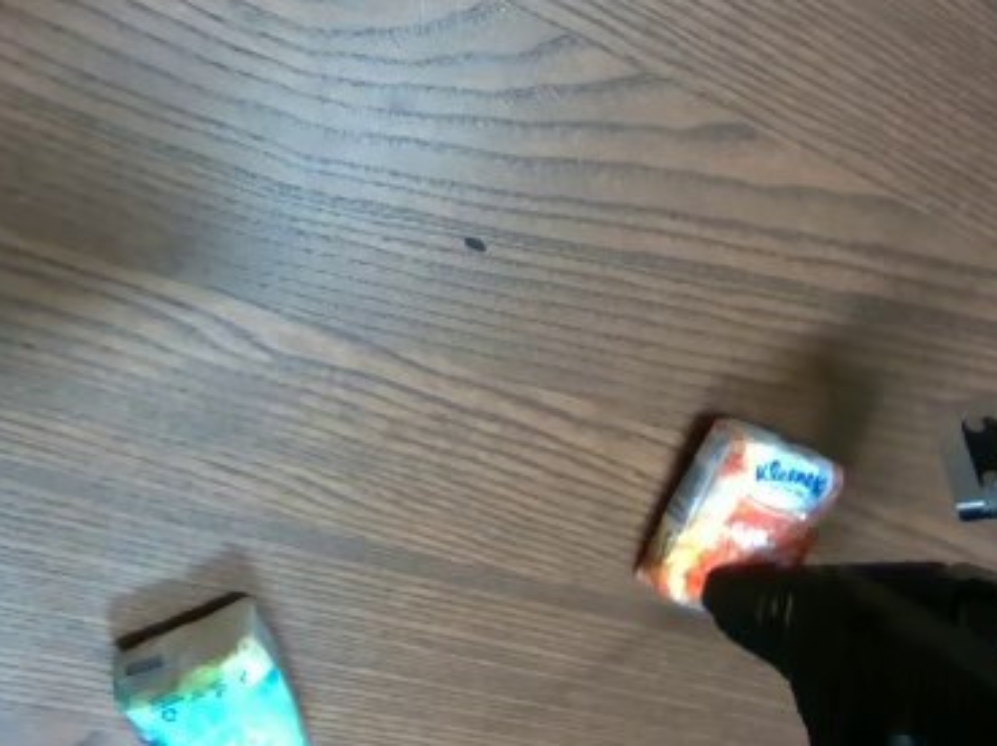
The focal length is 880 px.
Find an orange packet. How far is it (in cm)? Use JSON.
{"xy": [757, 490], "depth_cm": 32.7}
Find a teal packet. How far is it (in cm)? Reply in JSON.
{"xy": [198, 682], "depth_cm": 27.9}
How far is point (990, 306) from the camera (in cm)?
38.1
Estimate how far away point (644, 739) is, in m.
0.380
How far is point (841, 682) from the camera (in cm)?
8.6
